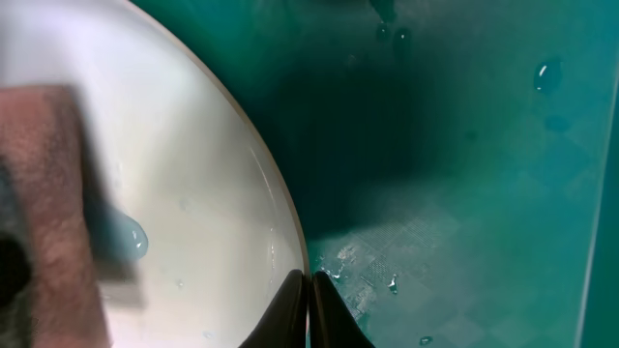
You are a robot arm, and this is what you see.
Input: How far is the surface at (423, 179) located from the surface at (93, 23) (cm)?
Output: around 11.3 cm
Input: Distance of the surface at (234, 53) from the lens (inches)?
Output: around 3.7 in
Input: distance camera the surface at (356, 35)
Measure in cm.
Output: around 8.7 cm
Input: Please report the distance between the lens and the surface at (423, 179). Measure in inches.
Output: around 3.8 in
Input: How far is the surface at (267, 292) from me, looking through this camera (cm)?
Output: around 12.0 cm
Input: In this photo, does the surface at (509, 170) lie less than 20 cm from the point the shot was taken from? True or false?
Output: true
